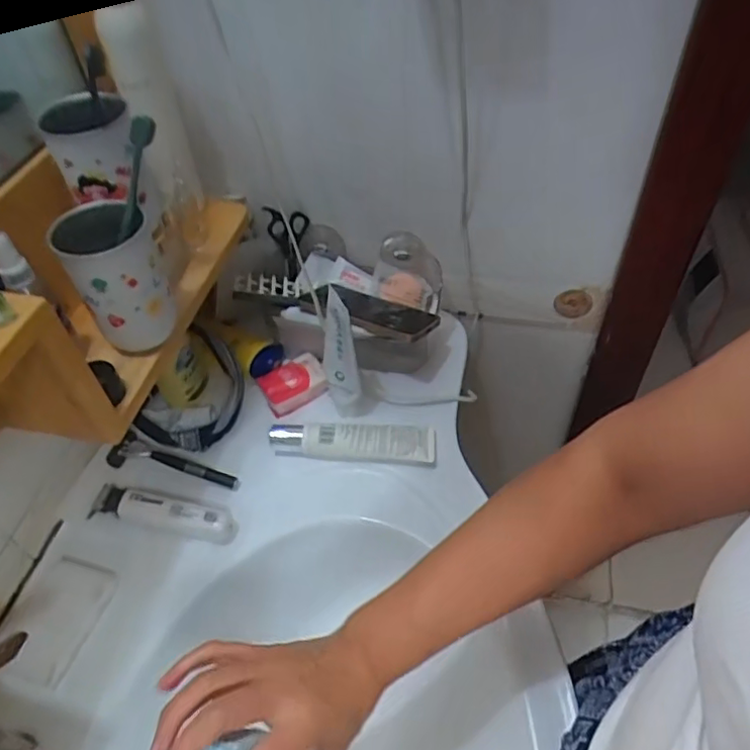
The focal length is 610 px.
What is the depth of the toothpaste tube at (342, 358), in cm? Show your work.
Opposite edges: (328, 285), (350, 415)
True span across the view ≈ 14.4 cm
Span in the image = √((350 - 328)² + (415 - 285)²) = 132 px
Depth = focal length × true span / span in the image = 610 × 14.4 / 132 = 66.5 cm
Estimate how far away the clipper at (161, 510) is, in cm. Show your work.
Opposite edges: (94, 500), (236, 528)
True span across the view ≈ 15.1 cm
Span in the image = √((236 - 94)² + (528 - 500)²) = 145 px
Depth = focal length × true span / span in the image = 610 × 15.1 / 145 = 63.5 cm
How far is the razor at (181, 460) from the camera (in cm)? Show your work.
Opposite edges: (106, 456), (238, 480)
True span across the view ≈ 14.7 cm
Span in the image = √((238 - 106)² + (480 - 456)²) = 134 px
Depth = focal length × true span / span in the image = 610 × 14.7 / 134 = 66.9 cm
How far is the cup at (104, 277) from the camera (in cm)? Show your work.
Opposite edges: (77, 206), (160, 345)
True span across the view ≈ 14.2 cm
Span in the image = √((160 - 77)² + (345 - 206)²) = 162 px
Depth = focal length × true span / span in the image = 610 × 14.2 / 162 = 53.5 cm
